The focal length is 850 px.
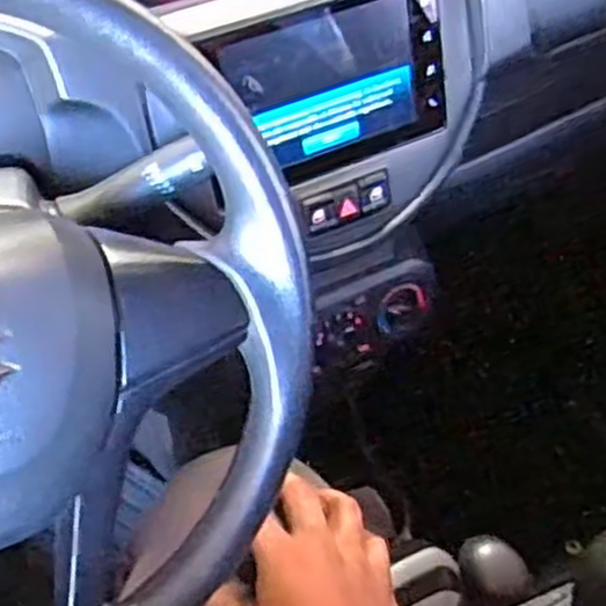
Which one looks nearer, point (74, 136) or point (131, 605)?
point (131, 605)

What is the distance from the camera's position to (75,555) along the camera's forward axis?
0.413 m

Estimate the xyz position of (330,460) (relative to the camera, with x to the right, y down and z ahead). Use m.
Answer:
(0.028, 0.170, 0.928)

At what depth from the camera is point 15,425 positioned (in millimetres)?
370

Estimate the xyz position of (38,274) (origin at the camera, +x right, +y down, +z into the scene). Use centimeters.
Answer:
(-12.4, -1.4, 38.9)

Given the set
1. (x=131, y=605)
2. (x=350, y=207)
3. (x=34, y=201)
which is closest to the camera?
(x=131, y=605)

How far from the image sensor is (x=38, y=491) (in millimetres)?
393

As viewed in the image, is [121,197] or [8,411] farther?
[121,197]

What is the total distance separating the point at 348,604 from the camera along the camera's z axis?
503 mm

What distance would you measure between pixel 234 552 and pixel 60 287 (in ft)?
0.559

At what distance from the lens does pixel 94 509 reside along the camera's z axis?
1.372 ft

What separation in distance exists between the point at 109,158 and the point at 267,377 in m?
0.189

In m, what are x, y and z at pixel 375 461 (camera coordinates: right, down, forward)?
(0.076, 0.170, 0.929)

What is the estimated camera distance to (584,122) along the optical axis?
826mm

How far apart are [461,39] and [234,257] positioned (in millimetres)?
309

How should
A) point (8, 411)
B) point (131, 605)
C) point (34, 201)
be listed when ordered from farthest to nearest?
point (34, 201) > point (131, 605) > point (8, 411)

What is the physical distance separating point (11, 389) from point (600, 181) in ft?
2.080

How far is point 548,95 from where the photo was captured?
0.833 meters

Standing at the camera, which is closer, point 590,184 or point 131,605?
point 131,605

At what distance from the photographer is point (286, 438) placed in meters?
0.453

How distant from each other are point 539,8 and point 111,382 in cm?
46.2

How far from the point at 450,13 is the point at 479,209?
26.8 cm

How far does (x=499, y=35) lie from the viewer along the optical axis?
664mm
